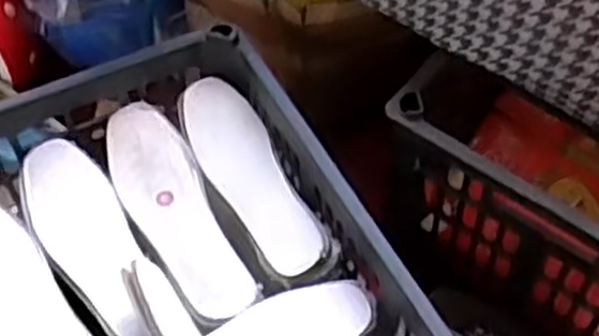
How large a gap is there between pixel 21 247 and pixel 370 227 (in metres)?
0.299

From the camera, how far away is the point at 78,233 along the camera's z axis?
0.724 m

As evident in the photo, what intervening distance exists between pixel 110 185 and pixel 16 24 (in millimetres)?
333

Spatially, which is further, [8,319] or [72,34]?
[72,34]

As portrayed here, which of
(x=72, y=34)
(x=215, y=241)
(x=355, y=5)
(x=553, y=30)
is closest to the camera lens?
(x=553, y=30)

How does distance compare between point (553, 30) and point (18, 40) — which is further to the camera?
point (18, 40)

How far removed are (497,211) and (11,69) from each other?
0.599m

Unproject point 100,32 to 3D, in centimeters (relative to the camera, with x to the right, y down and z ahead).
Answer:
(-22.6, -15.5, 95.2)

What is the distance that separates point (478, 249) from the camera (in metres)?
0.820

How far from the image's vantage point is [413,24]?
760 mm

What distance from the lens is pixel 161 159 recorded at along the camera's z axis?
762 mm

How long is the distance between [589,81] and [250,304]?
34.1 cm

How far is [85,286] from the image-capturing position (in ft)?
2.281

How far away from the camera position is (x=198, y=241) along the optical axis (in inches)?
28.37

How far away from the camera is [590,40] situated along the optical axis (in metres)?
0.624

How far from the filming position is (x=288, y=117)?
722mm

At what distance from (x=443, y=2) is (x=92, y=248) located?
1.216 feet

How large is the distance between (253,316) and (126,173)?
185 millimetres

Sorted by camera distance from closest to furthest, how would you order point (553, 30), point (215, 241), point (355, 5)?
point (553, 30) → point (215, 241) → point (355, 5)

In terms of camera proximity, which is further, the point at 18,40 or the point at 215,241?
the point at 18,40

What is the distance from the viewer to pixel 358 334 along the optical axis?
2.115 feet

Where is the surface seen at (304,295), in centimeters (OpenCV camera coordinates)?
(0.5, 10.7, 68.2)

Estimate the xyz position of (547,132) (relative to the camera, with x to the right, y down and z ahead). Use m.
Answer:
(0.299, -0.043, 0.950)
